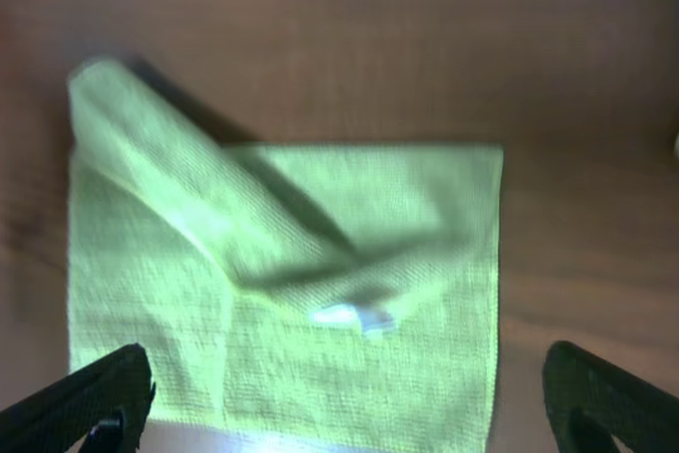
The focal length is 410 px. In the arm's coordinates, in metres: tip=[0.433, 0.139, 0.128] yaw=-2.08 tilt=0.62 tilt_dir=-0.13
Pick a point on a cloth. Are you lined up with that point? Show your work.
Cloth: pixel (234, 238)
Spot straight below the gripper: (403, 322)
Error right in the image: about -0.098 m
Error up in the image: about 0.046 m
Image right, in the arm's axes = (cos(yaw), sin(yaw)) = (cos(-2.08), sin(-2.08)) = (-0.487, -0.873)
Image up, in the arm's axes = (-sin(yaw), cos(yaw)) = (0.873, -0.487)
Move = error right * image right + error up * image up = -0.098 * (-0.487, -0.873) + 0.046 * (0.873, -0.487) = (0.088, 0.063) m
Goal = tip + move = (0.433, 0.139) + (0.088, 0.063) = (0.521, 0.202) m
Distance to move = sqrt(0.088^2 + 0.063^2) = 0.108 m
Lined up (within 0.02 m)? 0.108 >= 0.02, so no
